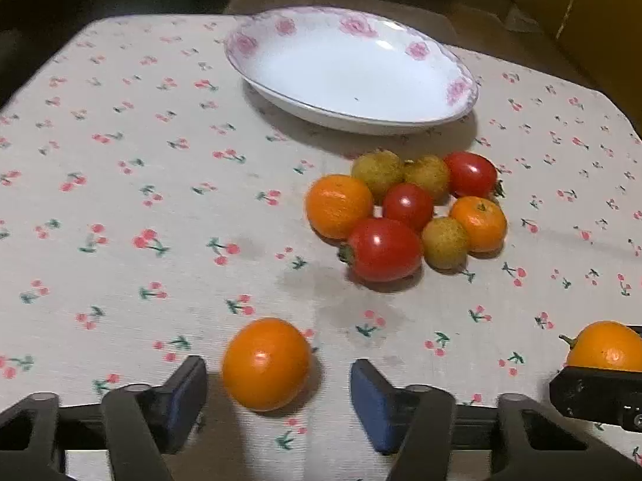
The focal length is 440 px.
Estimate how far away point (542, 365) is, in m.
0.19
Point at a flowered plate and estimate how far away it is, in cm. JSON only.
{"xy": [343, 70], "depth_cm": 32.1}
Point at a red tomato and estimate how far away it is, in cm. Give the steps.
Location: (383, 249)
Endpoints: (352, 230), (412, 272)
Apparent size = sqrt((412 - 352)**2 + (272 - 230)**2) = 73 px
Real size ~ 3.5 cm
Depth = focal length * real size / apparent size = 440 * 3.5 / 73 = 21.1 cm
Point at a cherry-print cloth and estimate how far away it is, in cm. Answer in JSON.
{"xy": [122, 218], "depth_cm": 21.8}
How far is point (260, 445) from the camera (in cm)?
16.1
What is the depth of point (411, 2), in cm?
115.4
